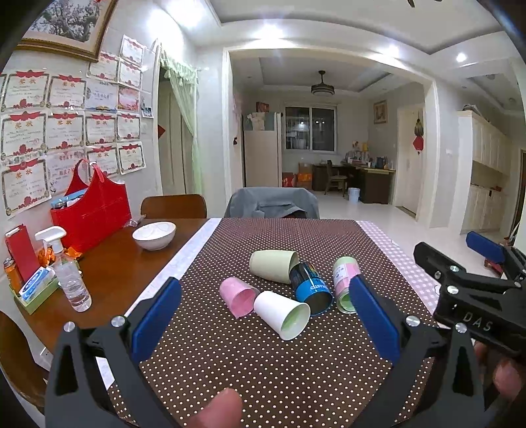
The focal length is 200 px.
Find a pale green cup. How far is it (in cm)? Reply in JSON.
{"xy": [273, 264], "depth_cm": 45.0}
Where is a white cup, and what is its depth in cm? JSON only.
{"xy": [283, 314], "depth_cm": 29.6}
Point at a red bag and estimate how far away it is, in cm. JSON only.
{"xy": [92, 207], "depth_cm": 61.7}
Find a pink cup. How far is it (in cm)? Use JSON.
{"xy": [237, 295], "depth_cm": 36.1}
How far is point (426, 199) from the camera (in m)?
2.467
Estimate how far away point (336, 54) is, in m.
1.852
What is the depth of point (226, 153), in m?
2.351
